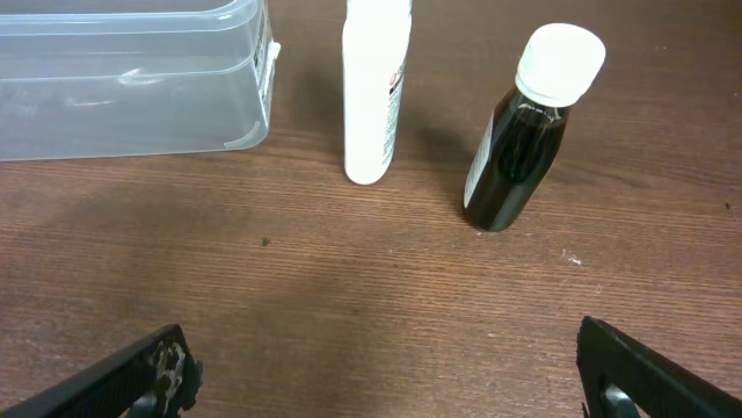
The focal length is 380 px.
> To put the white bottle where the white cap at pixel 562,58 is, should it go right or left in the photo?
right
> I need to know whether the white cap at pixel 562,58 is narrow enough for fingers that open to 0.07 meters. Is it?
yes
